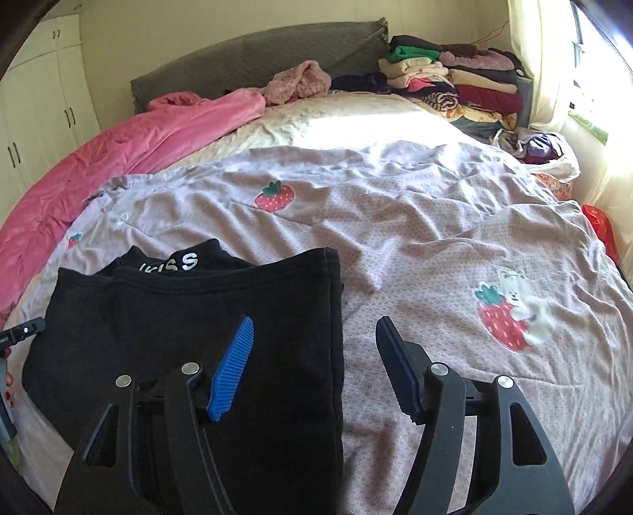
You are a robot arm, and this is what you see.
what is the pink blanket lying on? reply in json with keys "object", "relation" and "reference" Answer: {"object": "pink blanket", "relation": "on", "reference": "bed"}
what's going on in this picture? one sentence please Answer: a robot gripper is reaching over a bed in a bedroom, with a partly folded dark garment laid out in front and more folded clothes stacked at the back.
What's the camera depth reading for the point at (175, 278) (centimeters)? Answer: 20.1 cm
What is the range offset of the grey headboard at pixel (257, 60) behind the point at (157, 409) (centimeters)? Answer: 123.8 cm
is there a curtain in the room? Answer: yes, by the window
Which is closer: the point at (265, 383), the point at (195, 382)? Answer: The point at (195, 382)
